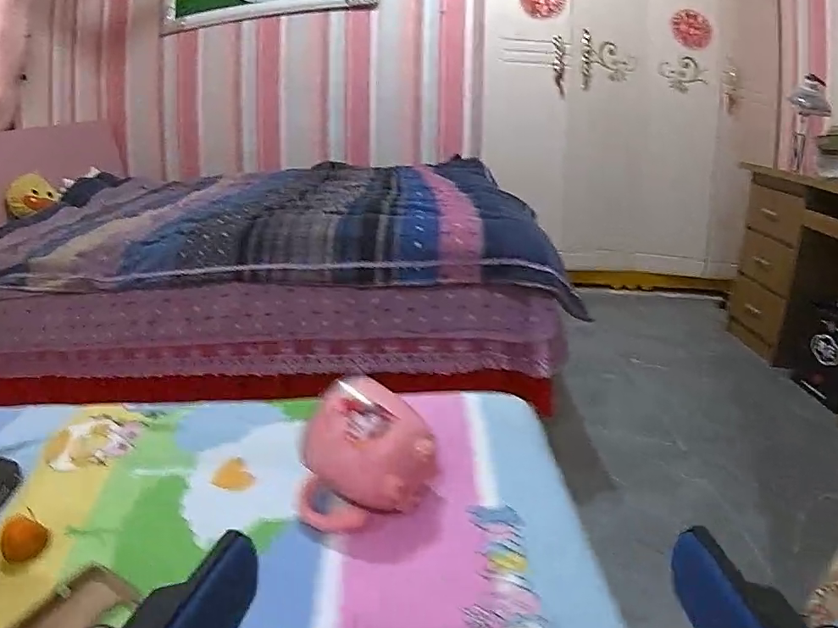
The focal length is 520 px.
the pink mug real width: 0.1 m.
